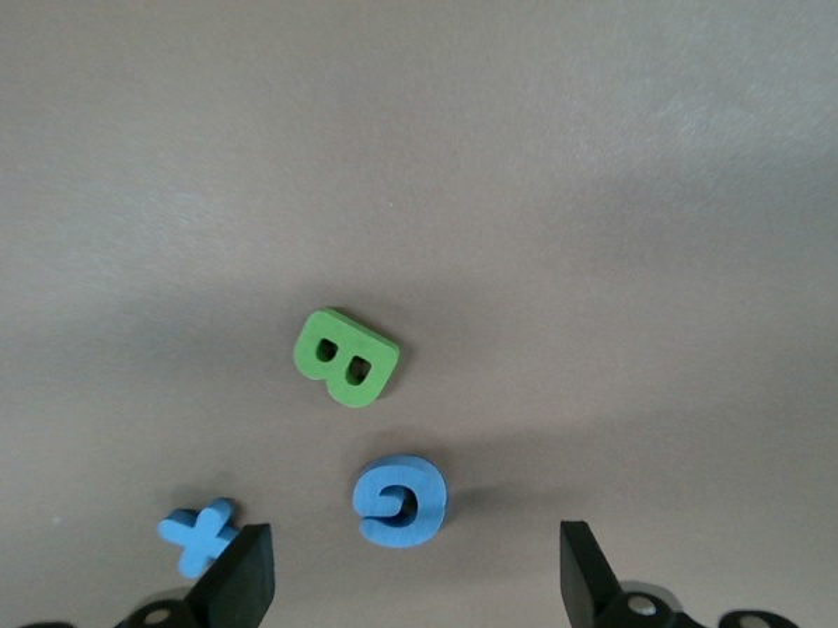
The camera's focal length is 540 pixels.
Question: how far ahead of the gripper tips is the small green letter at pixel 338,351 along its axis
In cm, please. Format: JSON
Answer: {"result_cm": 1.6}

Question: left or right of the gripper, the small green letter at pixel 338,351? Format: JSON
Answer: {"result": "left"}

